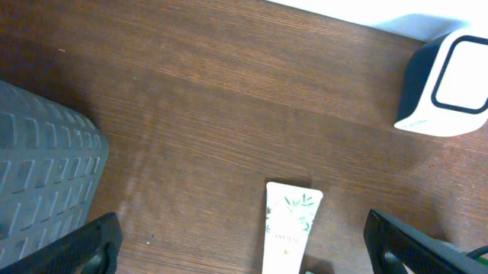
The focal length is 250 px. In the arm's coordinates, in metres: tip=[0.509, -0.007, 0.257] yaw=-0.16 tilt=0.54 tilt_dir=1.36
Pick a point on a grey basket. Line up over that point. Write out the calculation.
Grey basket: at (53, 144)
Going straight down, the gripper lands at: (237, 176)
Error right in the image: about -0.163 m
Error up in the image: about 0.036 m
Image right, in the arm's axes = (cos(yaw), sin(yaw)) = (cos(-0.16), sin(-0.16)) = (0.987, -0.159)
Image up, in the arm's axes = (-sin(yaw), cos(yaw)) = (0.159, 0.987)
Move = error right * image right + error up * image up = -0.163 * (0.987, -0.159) + 0.036 * (0.159, 0.987) = (-0.155, 0.061) m
Goal = tip + move = (0.509, -0.007) + (-0.155, 0.061) = (0.354, 0.054) m
Distance to move = sqrt((-0.155)^2 + 0.061^2) = 0.167 m
Lined up to begin with (within 0.02 m)? 0.167 >= 0.02, so no
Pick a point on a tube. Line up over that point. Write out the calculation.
Tube: at (292, 201)
Going straight down, the gripper lands at: (237, 176)
Error right in the image: about 0.074 m
Error up in the image: about -0.031 m
Image right, in the arm's axes = (cos(yaw), sin(yaw)) = (cos(-0.16), sin(-0.16)) = (0.987, -0.159)
Image up, in the arm's axes = (-sin(yaw), cos(yaw)) = (0.159, 0.987)
Move = error right * image right + error up * image up = 0.074 * (0.987, -0.159) + (-0.031) * (0.159, 0.987) = (0.068, -0.042) m
Goal = tip + move = (0.509, -0.007) + (0.068, -0.042) = (0.577, -0.049) m
Distance to move = sqrt(0.068^2 + (-0.042)^2) = 0.080 m
Lined up to begin with (within 0.02 m)? 0.080 >= 0.02, so no
